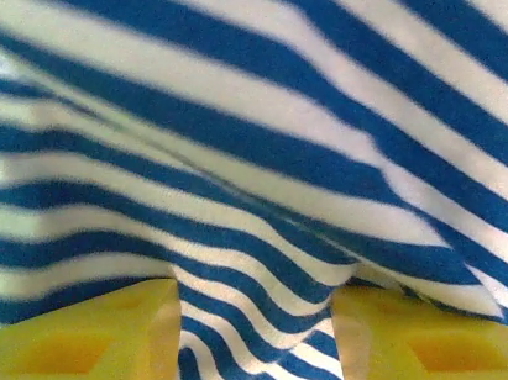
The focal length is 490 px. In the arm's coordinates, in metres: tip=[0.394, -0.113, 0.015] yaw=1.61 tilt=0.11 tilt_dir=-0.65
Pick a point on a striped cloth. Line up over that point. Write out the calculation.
Striped cloth: at (265, 67)
Going straight down, the gripper lands at: (260, 306)
Error right in the image ≈ 0.001 m
Error up in the image ≈ 0.052 m
Image right, in the arm's axes = (cos(yaw), sin(yaw)) = (cos(1.61), sin(1.61)) = (-0.039, 0.999)
Image up, in the arm's axes = (-sin(yaw), cos(yaw)) = (-0.999, -0.039)
Move = error right × image right + error up × image up = 0.001 × (-0.039, 0.999) + 0.052 × (-0.999, -0.039) = (-0.052, -0.001) m
Target = tip + move = (0.394, -0.113) + (-0.052, -0.001) = (0.342, -0.114) m
Distance to move = √((-0.052)² + (-0.001)²) = 0.052 m
Lined up to begin with (within 0.02 m)? 0.052 ≥ 0.02, so no
